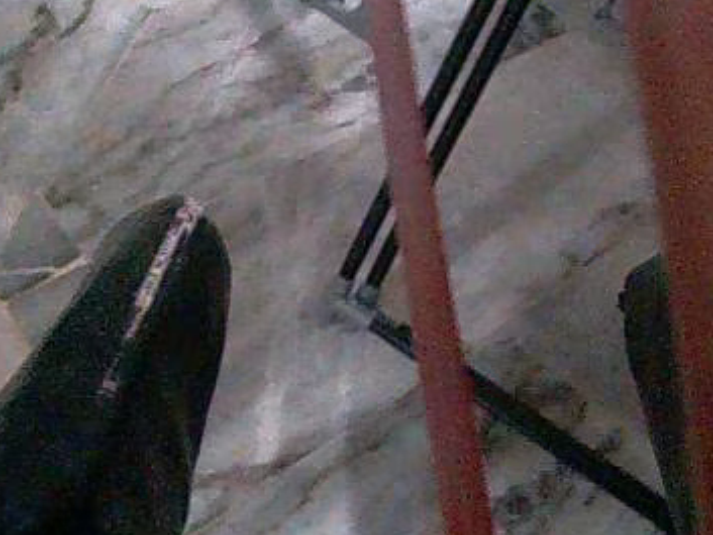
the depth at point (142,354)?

Roughly 7.1 cm.

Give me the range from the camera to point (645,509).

78.8 cm.

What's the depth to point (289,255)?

It's about 90.4 cm away.

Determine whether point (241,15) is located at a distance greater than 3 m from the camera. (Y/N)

N

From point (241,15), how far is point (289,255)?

About 37.3 cm, straight-line.

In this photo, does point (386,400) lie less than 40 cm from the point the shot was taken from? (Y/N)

N

